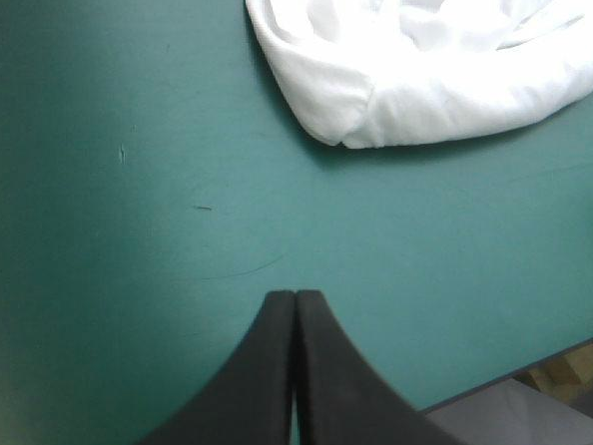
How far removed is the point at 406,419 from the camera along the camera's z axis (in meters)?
0.069

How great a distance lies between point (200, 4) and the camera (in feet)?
0.943

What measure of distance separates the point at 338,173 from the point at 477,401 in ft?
0.435

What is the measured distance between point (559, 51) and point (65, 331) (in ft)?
1.000

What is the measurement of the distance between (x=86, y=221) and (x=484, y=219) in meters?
0.211

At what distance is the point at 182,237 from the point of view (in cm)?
24.5

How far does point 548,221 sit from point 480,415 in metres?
0.117

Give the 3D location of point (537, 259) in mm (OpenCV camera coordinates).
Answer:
(133, 20, 277)

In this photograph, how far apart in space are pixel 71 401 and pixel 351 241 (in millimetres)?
148

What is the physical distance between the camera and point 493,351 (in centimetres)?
25.6

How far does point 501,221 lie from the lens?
281 mm

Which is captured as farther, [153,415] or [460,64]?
[460,64]

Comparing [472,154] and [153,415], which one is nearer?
[153,415]

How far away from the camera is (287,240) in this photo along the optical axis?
0.834ft

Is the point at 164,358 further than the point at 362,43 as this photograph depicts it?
No

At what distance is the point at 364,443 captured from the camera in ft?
0.205

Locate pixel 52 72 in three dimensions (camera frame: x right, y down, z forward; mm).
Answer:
(-129, -80, 258)

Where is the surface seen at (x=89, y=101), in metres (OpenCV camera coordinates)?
(-0.109, -0.064, 0.258)

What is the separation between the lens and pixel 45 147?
24.6 centimetres

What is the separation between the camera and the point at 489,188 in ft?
0.939

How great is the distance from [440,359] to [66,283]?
0.183m
